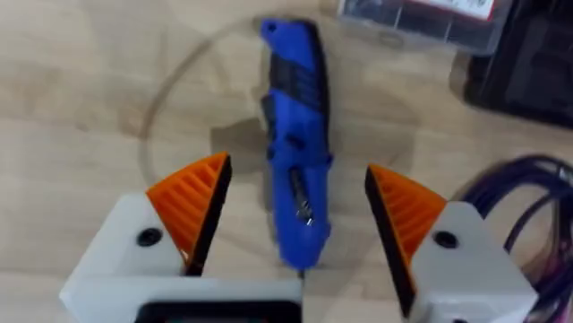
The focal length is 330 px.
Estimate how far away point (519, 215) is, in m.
0.34
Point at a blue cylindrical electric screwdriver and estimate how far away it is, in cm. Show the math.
Pixel: (295, 135)
Edges: (290, 20), (305, 270)
Span in pixels = √((305 − 290)² + (270 − 20)²) = 250 px
Real span ≈ 20.1 cm
Distance = focal length × real span / span in pixels = 330 × 20.1 / 250 = 26.5 cm
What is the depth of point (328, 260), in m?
0.33
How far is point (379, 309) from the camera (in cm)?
34.7
